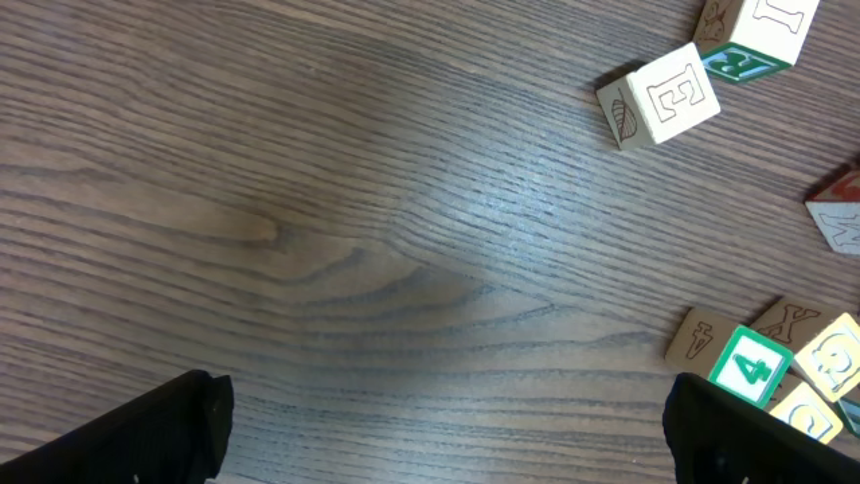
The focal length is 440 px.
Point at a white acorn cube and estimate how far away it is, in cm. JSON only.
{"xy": [659, 101], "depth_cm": 17.2}
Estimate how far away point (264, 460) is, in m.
0.206
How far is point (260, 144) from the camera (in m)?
0.192
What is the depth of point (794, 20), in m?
0.172
